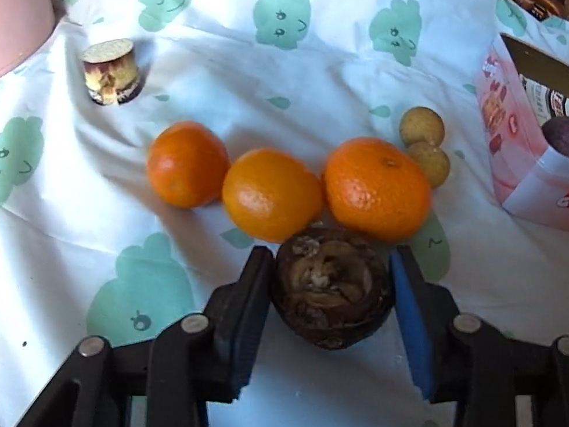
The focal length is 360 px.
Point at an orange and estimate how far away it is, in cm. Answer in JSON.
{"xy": [377, 190], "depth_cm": 13.0}
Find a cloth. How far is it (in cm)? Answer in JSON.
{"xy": [44, 263], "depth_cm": 10.5}
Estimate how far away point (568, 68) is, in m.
0.255
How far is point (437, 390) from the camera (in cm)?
6.2
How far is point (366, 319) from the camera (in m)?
0.099
